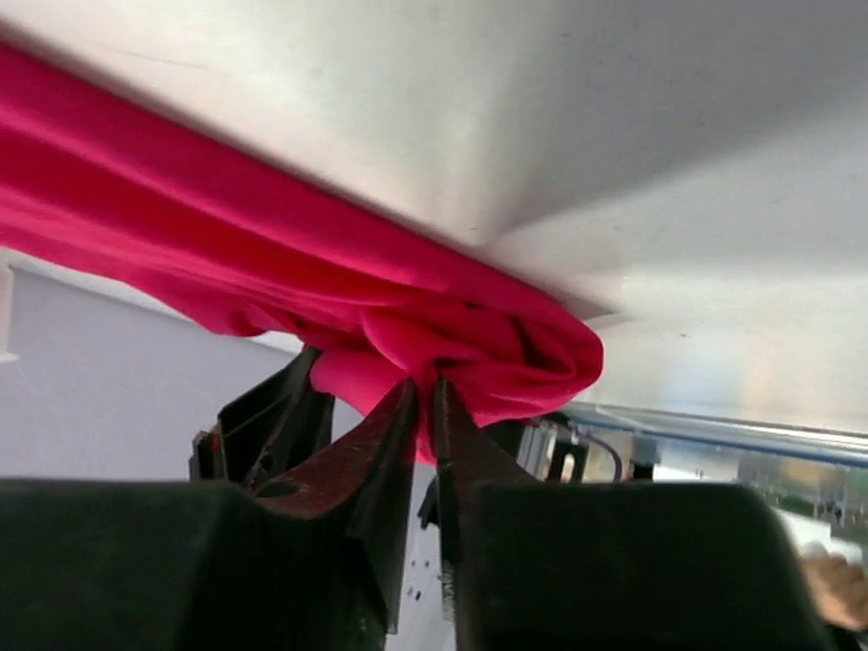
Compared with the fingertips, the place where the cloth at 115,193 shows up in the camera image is higher.
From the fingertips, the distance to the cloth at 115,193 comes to 4 in.
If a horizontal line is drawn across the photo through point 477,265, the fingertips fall below it.
